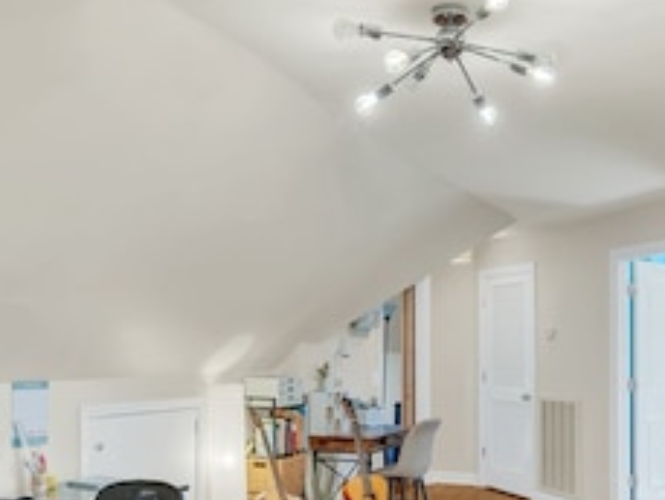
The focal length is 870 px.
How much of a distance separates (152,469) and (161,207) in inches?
76.7

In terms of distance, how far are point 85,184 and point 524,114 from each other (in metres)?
1.84

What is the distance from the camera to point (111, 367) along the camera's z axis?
4.43 m

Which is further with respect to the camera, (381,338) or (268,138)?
(381,338)

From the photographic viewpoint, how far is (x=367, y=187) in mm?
4547

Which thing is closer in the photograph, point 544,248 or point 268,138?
point 268,138

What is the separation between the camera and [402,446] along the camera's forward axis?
613 centimetres

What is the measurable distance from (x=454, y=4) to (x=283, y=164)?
140 centimetres

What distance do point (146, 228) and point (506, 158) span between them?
1.95m

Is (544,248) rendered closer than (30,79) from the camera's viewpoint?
No

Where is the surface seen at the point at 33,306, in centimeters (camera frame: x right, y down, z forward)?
(-115, 24, 348)

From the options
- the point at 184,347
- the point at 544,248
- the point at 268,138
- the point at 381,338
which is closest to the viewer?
the point at 268,138

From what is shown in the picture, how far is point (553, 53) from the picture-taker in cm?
282

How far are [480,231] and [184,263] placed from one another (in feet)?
9.16

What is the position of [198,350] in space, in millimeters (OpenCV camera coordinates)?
(-734, 577, 4913)

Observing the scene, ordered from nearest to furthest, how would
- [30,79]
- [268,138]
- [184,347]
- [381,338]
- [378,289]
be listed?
1. [30,79]
2. [268,138]
3. [184,347]
4. [378,289]
5. [381,338]

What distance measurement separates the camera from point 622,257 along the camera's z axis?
20.4ft

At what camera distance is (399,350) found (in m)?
8.46

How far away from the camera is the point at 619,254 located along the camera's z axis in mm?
6228

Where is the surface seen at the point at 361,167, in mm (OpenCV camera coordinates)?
(156, -386, 4364)

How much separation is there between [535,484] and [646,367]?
1.49m

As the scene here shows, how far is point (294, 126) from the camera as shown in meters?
3.69

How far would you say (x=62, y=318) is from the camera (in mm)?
3699
